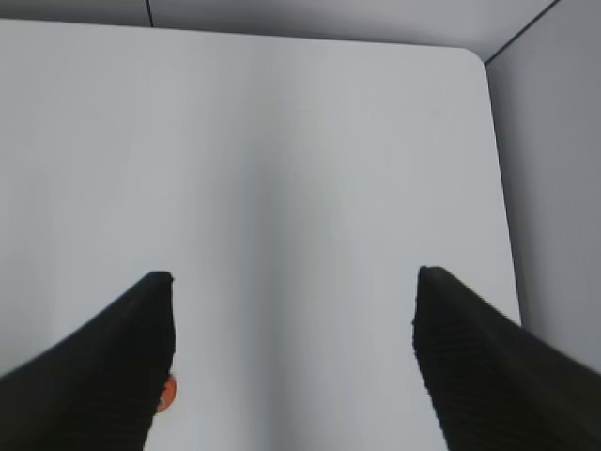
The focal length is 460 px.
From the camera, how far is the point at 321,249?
0.42 m

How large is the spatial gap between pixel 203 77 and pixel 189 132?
0.06m

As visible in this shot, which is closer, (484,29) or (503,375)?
(503,375)

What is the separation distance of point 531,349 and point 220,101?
15.50 inches

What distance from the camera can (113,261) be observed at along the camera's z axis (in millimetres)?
392

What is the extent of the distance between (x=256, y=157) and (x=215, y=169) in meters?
0.04

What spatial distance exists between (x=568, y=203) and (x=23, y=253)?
489 millimetres

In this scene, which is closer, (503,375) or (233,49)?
(503,375)

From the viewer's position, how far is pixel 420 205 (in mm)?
447

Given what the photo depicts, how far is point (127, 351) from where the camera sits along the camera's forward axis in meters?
0.09

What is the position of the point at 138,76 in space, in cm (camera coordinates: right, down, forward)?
(-15.1, -12.1, 42.7)

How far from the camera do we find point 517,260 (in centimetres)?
48.7

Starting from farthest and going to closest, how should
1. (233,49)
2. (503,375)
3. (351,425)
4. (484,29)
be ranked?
1. (484,29)
2. (233,49)
3. (351,425)
4. (503,375)

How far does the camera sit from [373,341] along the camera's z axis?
416 millimetres

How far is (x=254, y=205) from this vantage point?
42.1cm

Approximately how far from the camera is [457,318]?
9.4 centimetres

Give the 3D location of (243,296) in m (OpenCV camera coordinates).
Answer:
(-0.052, 0.077, 0.404)
